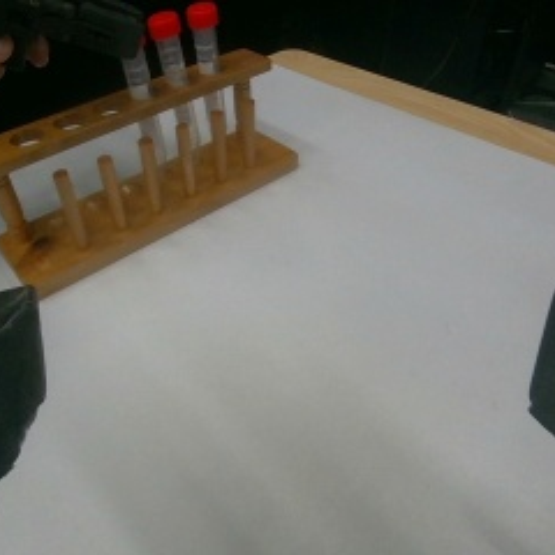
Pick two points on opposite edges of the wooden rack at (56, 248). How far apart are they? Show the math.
True size ≈ 20.8 cm
Edge pixels: (4, 221), (251, 98)
Size in the image = √((251 − 4)² + (221 − 98)²) = 276 px
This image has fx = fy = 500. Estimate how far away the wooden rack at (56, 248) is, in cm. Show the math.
Depth = focal length × true size ÷ size in the image = 500 × 20.8 ÷ 276 = 37.7 cm
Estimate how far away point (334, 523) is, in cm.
22.2
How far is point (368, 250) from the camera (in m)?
0.35
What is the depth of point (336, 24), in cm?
152.3
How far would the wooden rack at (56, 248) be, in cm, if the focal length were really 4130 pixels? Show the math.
Depth = focal length × true size ÷ size in the image = 4130 × 20.8 ÷ 276 = 311.2 cm
